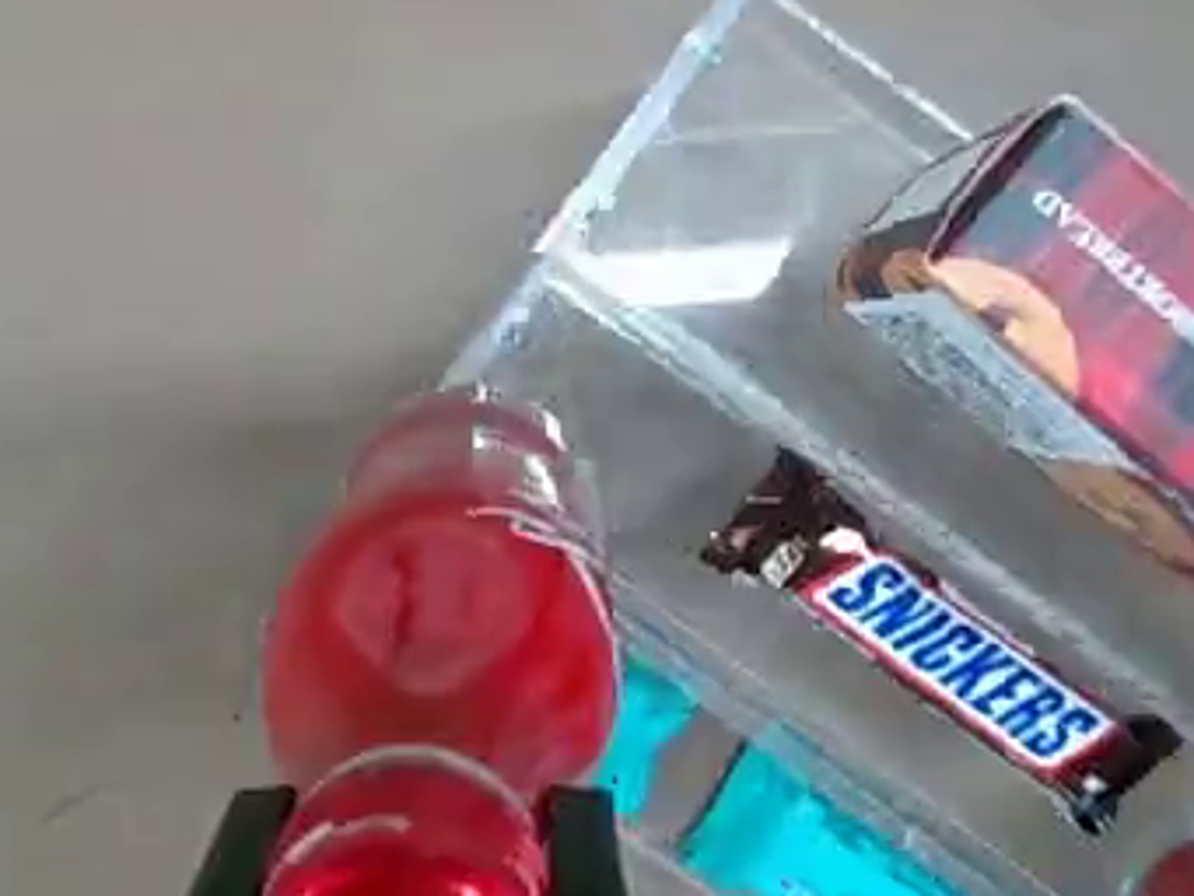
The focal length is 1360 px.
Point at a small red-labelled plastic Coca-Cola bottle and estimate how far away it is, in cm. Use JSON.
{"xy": [442, 645], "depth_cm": 16.5}
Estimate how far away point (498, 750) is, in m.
0.154
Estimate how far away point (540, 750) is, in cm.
16.0
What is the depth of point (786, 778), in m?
0.447
